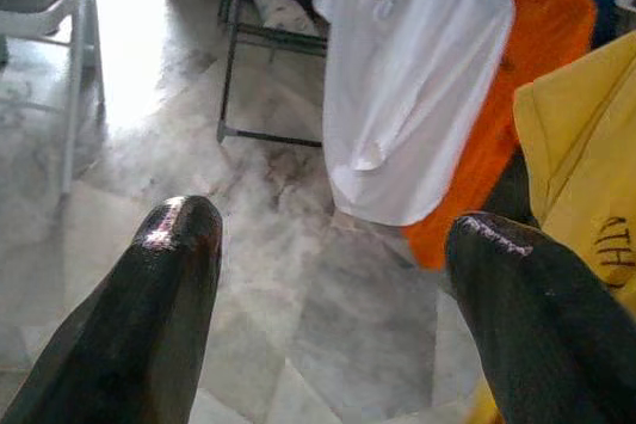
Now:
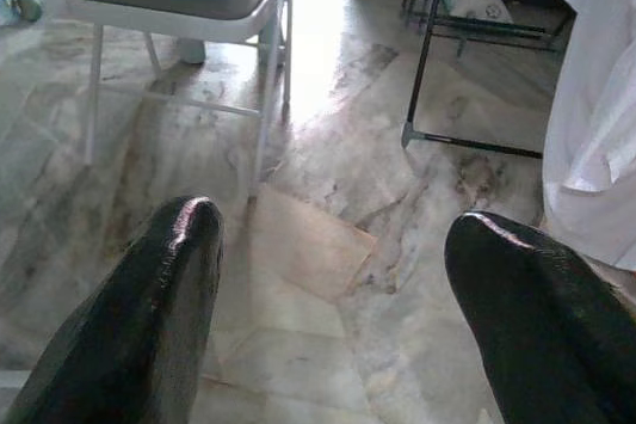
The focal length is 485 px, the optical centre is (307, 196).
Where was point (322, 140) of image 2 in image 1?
[139, 138]
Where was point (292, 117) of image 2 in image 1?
[108, 117]
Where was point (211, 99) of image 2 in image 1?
[17, 99]
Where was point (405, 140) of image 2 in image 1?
[219, 137]
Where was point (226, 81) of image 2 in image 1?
[33, 81]
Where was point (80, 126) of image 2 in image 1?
out of view
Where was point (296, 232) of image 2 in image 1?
[112, 224]
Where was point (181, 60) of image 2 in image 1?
out of view
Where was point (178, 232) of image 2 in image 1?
on the gripper
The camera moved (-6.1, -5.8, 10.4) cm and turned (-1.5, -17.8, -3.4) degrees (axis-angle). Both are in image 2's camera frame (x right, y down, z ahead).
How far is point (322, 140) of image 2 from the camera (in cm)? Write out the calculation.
In image 1: (139, 138)
Lens distortion: small
With the camera's turn undone = (139, 138) rotated by (1.5, 17.8, 3.4) degrees = (299, 123)
Parallax in x = 299 - 322 = -23 px
Pixels from centre = 299 - 307 = -8 px
Depth = (focal length * move right - pixels from centre * move ahead) / parallax = (485 * (-6.1) - (-8) * 10.4) / (-23) = (-2958.5 - (-83.2)) / (-23) = -2875.3 / (-23) = 125.0 cm
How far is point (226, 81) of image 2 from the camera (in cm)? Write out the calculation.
In image 1: (33, 81)
Lens distortion: small
With the camera's turn undone = (33, 81) rotated by (1.5, 17.8, 3.4) degrees = (212, 71)
Parallax in x = 212 - 226 = -14 px
Pixels from centre = 212 - 307 = -95 px
Depth = (focal length * move right - pixels from centre * move ahead) / parallax = (485 * (-6.1) - (-95) * 10.4) / (-14) = (-2958.5 - (-988)) / (-14) = -1970.5 / (-14) = 140.8 cm
